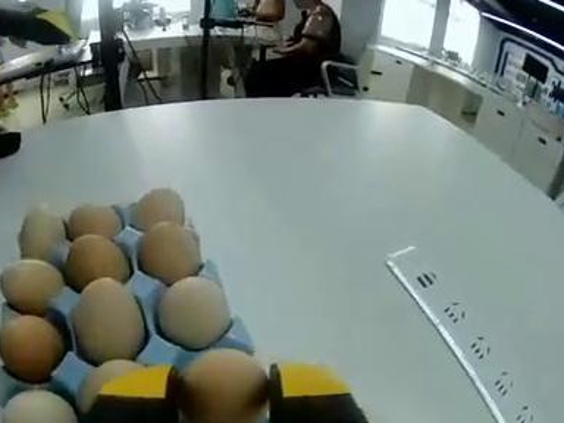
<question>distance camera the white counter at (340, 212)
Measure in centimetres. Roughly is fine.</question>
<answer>Approximately 32 cm.</answer>
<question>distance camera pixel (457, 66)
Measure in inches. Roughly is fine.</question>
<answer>Approximately 170 in.</answer>
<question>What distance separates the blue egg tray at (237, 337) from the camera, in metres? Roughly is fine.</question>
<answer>Approximately 0.15 m.</answer>
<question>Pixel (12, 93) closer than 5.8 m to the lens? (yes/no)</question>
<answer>Yes.</answer>
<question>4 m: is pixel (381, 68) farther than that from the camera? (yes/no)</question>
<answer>No.</answer>
